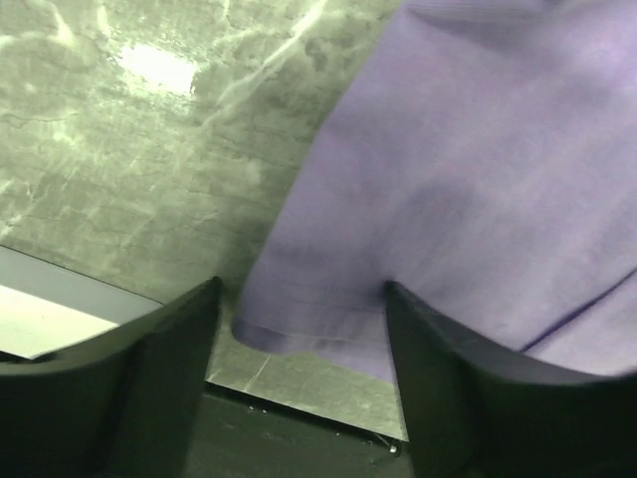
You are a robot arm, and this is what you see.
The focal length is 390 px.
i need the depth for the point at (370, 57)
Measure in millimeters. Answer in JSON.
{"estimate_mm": 112}
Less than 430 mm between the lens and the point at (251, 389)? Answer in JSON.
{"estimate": true}
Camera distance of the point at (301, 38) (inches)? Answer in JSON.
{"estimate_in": 4.3}
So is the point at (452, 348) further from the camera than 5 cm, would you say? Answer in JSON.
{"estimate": true}
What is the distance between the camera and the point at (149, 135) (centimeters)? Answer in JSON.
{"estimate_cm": 12.2}
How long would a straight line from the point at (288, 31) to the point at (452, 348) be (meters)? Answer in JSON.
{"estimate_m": 0.093}
